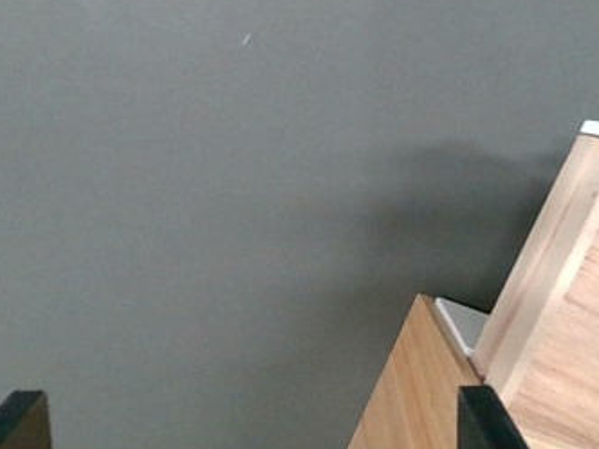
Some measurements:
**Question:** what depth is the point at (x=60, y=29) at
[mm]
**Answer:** Around 538 mm.

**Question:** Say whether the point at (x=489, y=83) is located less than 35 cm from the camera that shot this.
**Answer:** No.

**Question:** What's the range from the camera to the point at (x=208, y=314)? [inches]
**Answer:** Around 23.7 in.

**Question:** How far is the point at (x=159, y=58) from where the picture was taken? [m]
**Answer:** Around 0.544 m.

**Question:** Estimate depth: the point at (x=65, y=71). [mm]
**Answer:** Around 546 mm.

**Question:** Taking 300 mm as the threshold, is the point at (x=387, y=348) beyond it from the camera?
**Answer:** Yes.

